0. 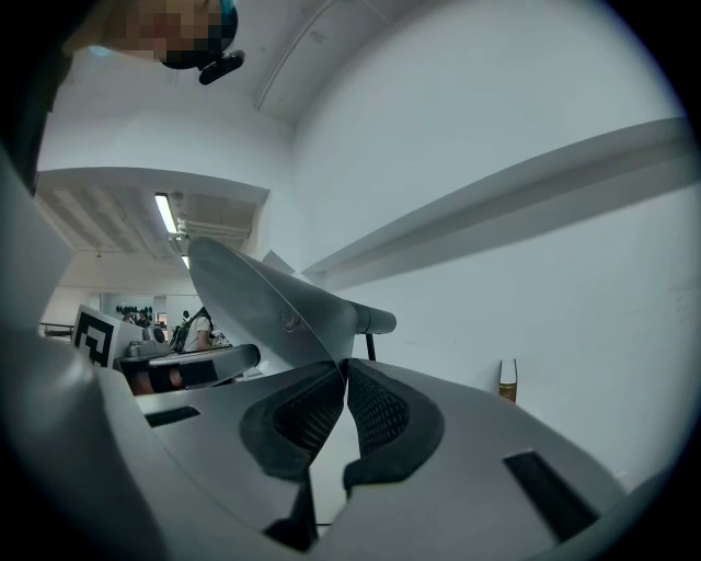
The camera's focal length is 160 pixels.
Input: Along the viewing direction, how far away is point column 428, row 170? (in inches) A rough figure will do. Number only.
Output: 17
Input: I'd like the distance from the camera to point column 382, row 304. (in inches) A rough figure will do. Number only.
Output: 29
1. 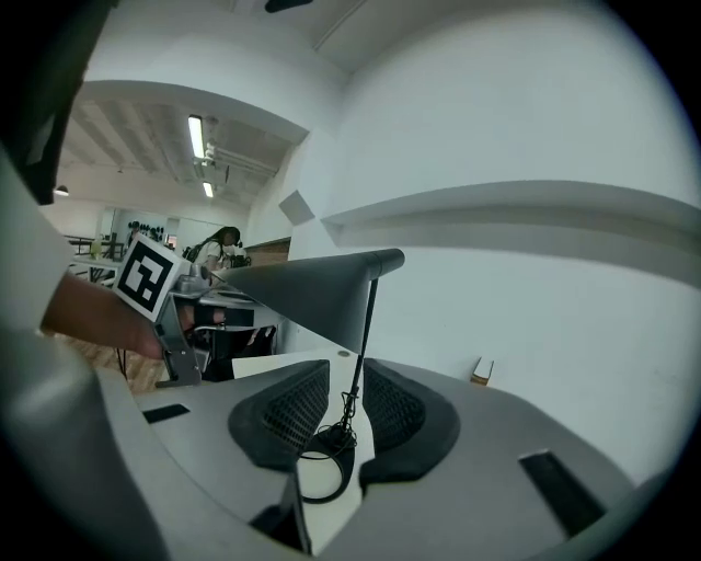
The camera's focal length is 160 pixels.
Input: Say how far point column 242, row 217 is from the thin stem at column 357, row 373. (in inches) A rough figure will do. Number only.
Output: 275
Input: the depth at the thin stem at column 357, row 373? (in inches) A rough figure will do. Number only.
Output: 12
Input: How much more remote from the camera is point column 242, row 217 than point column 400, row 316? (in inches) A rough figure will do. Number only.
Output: 185
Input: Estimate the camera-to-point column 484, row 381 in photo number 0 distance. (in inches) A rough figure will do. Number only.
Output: 16
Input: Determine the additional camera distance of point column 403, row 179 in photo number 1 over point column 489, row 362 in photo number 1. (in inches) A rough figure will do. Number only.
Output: 6
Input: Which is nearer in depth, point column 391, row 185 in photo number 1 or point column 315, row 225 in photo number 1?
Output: point column 391, row 185 in photo number 1
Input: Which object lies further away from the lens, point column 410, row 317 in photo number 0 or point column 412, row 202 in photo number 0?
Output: point column 410, row 317 in photo number 0
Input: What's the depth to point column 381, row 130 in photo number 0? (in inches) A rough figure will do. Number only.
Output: 22
